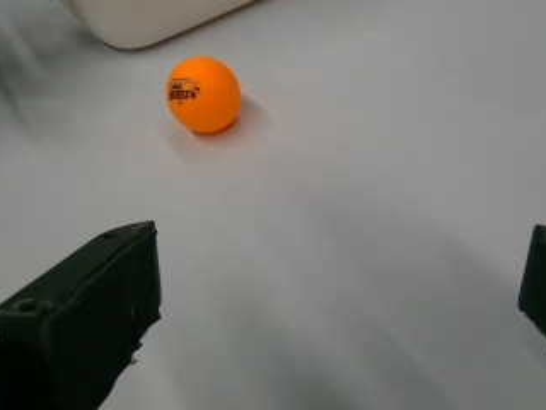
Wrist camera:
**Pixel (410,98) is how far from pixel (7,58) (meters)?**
0.312 meters

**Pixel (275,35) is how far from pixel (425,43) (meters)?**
0.110 meters

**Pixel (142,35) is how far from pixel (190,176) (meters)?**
0.142 meters

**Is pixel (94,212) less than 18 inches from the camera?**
yes

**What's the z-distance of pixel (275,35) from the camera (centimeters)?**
28.2 centimeters

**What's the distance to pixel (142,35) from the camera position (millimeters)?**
276 millimeters

